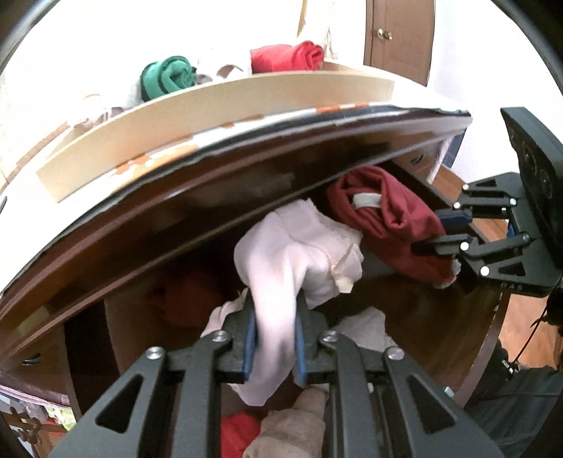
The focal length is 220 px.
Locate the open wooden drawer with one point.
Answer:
(440, 334)

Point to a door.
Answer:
(400, 35)

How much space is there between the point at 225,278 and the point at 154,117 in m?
0.17

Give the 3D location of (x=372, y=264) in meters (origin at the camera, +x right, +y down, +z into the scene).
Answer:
(0.113, 0.028, 0.232)

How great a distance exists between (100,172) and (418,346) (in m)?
0.30

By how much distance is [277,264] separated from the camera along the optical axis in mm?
109

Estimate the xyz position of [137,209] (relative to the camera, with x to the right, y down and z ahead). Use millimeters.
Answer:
(-56, -13, 74)

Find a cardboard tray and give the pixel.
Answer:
[211, 116]

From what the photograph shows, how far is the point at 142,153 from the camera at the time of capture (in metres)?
0.09

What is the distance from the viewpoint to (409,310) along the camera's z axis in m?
0.20

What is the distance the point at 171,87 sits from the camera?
149 millimetres

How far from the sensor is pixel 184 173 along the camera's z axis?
8.5 cm

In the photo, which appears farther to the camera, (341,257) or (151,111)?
(341,257)

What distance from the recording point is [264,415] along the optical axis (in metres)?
0.14

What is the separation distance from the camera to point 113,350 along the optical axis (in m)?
0.16

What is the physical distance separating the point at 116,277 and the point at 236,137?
0.305 ft

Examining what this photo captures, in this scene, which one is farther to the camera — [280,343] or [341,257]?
[341,257]

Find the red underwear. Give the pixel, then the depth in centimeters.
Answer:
[390, 218], 12.5 centimeters

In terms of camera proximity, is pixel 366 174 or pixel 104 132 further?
pixel 366 174

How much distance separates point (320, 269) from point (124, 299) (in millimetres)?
227

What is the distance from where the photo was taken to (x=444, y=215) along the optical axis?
139 mm
